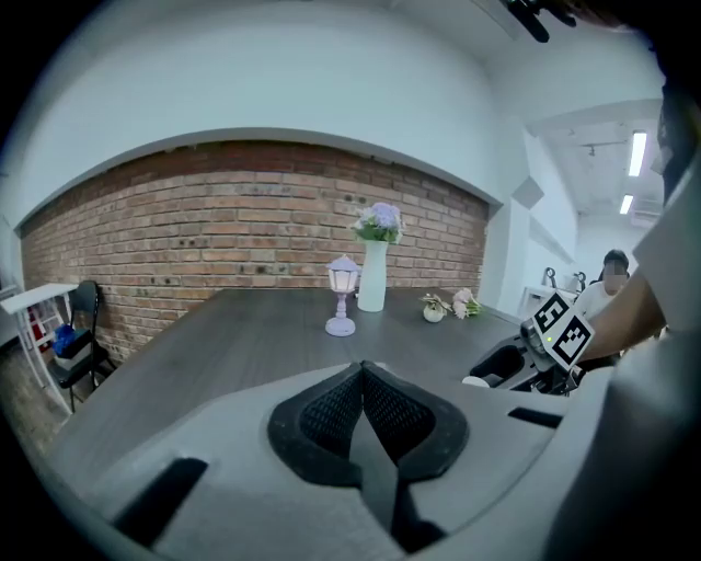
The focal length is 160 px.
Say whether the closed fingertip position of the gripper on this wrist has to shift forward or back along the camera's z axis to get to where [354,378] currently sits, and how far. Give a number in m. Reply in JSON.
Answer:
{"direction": "back", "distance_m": 0.018}

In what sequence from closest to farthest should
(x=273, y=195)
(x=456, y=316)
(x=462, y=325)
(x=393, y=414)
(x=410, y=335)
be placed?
(x=393, y=414)
(x=410, y=335)
(x=462, y=325)
(x=456, y=316)
(x=273, y=195)

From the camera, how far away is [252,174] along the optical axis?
0.587 m

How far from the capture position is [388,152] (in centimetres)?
64.3

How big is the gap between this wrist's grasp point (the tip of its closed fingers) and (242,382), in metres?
0.233

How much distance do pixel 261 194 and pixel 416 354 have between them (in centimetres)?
82.3

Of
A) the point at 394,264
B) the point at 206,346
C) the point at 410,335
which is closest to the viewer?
the point at 206,346

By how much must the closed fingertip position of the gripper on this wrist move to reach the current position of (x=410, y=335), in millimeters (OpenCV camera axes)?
(133, 86, 294)

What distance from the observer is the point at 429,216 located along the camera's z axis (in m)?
0.891

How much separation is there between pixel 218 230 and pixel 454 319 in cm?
101.8

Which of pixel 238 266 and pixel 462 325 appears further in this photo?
pixel 238 266

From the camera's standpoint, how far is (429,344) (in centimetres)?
36.5

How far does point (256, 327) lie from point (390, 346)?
0.334m

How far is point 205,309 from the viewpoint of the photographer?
0.423 metres

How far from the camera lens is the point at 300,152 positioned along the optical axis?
2.049ft

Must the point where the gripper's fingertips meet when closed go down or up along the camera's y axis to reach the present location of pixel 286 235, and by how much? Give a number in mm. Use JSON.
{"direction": "up", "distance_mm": 264}

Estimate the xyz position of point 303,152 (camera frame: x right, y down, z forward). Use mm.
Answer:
(-238, -595, 629)

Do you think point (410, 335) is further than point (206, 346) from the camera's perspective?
Yes

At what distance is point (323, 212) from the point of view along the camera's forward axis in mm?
720

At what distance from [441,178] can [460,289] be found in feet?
2.537

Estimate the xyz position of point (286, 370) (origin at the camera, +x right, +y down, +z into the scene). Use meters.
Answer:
(-0.119, 0.154, 0.252)

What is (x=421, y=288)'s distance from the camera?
92.4 centimetres

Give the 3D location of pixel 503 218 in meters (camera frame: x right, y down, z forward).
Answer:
(1.096, -0.471, 0.939)

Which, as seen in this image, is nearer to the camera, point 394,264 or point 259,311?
point 259,311

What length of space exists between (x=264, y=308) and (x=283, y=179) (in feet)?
1.850

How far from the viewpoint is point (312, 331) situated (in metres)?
0.395

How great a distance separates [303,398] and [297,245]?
72.9 centimetres
